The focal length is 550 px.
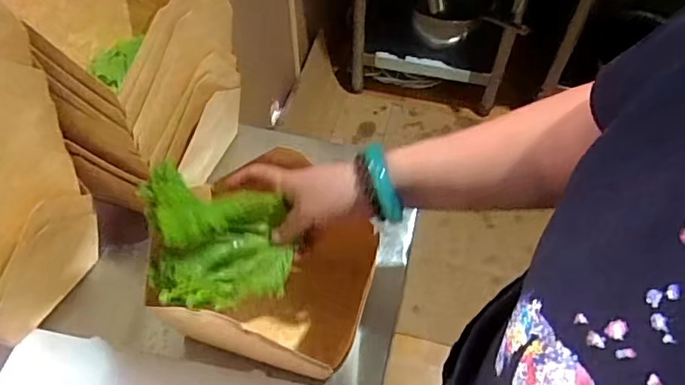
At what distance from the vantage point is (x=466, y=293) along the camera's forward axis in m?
1.444

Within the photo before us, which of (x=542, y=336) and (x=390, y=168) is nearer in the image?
(x=542, y=336)

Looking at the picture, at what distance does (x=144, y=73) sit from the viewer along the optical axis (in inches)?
19.29

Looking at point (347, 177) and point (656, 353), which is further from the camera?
point (347, 177)

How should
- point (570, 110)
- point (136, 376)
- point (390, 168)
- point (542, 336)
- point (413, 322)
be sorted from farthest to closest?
point (413, 322) > point (136, 376) > point (390, 168) > point (570, 110) > point (542, 336)

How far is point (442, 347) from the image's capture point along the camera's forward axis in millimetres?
1361

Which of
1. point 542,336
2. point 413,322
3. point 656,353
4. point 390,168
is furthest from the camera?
point 413,322

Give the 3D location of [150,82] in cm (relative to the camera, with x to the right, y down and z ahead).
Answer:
(-17.7, -10.1, 50.1)

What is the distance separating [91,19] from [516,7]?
1112mm

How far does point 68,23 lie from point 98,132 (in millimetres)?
162

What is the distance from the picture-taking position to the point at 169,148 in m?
0.548

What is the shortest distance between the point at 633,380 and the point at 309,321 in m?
0.375

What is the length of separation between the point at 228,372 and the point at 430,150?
0.291m

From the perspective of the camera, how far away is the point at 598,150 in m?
0.274

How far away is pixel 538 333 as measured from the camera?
0.876ft

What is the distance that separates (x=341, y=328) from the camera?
0.548m

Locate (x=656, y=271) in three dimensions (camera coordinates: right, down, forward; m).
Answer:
(0.129, 0.032, 0.225)

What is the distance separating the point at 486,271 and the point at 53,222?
1.166 metres

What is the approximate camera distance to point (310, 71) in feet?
6.256

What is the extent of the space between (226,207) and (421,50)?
1320 millimetres

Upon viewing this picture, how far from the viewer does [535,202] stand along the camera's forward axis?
17.53 inches

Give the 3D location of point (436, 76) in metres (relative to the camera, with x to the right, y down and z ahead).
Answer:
(0.297, -0.366, 1.716)
